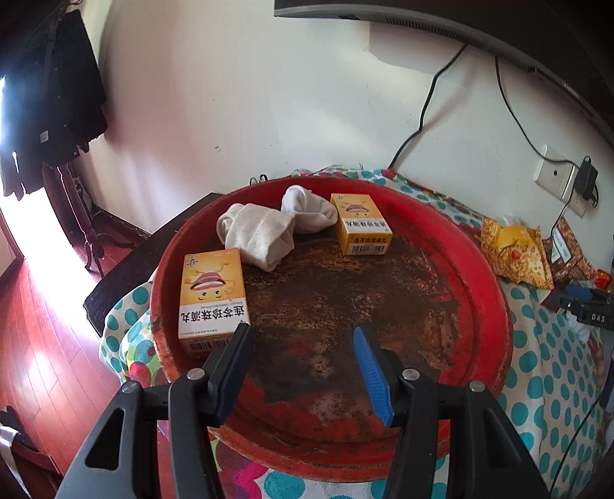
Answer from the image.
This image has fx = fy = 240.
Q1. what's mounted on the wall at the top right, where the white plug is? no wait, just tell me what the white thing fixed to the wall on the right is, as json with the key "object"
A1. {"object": "power outlet"}

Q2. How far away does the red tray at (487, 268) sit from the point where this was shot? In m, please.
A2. 0.191

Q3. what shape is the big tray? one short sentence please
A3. the tray is round.

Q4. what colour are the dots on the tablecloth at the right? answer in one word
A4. teal

